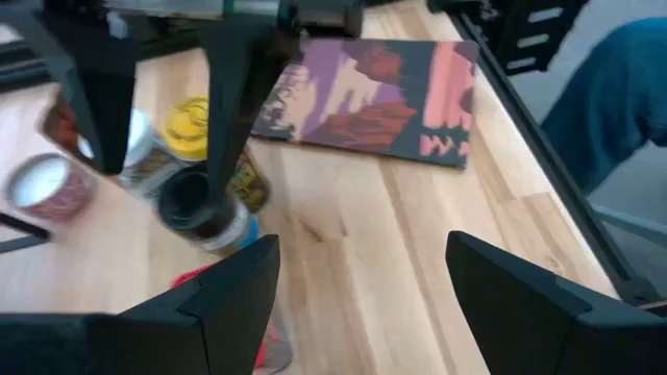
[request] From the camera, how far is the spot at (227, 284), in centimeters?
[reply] 7.0 cm.
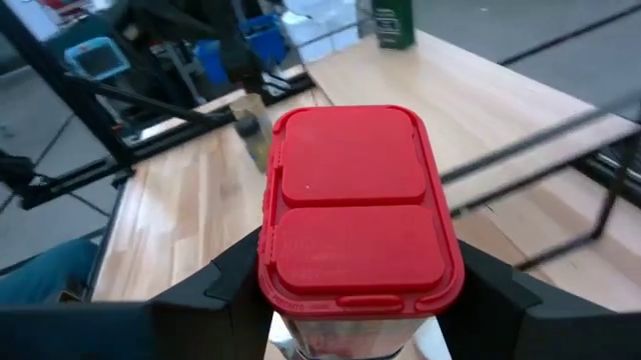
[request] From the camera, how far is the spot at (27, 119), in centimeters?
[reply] 389.0 cm.
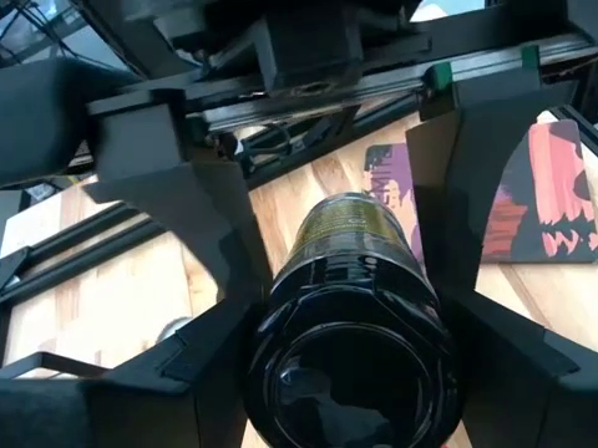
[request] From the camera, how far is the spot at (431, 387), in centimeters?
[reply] 7.1 cm.
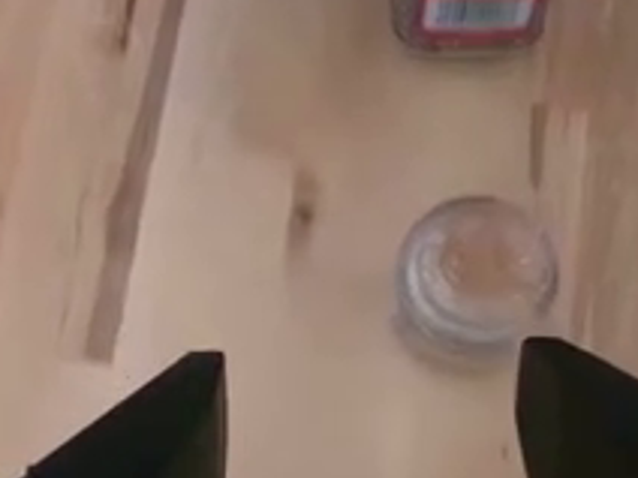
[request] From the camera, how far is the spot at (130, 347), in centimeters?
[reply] 29.5 cm.
